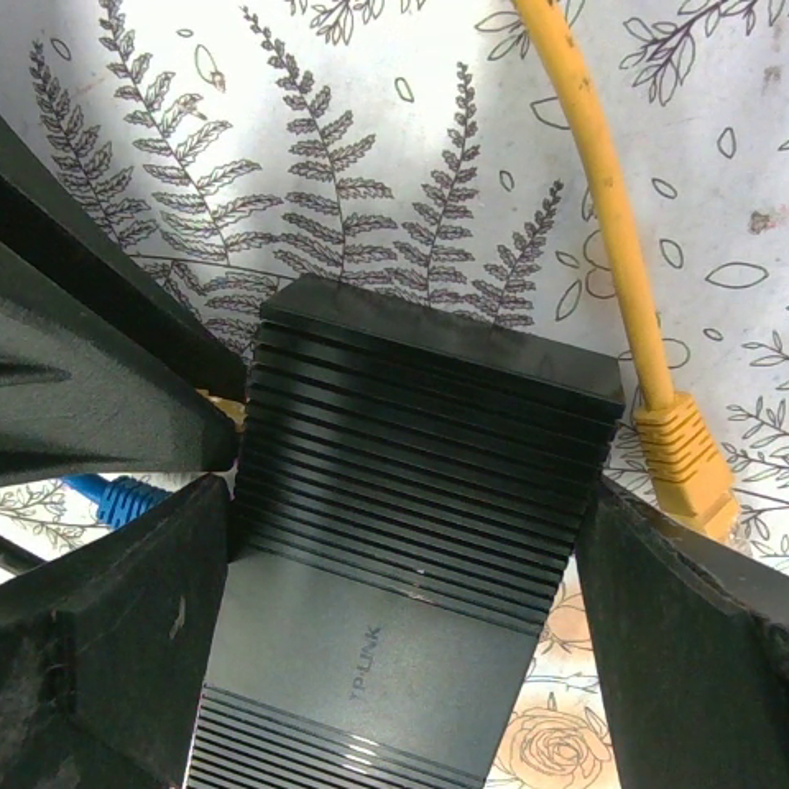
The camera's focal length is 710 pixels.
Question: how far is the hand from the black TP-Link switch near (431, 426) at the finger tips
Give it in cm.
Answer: Close to 2.8 cm.

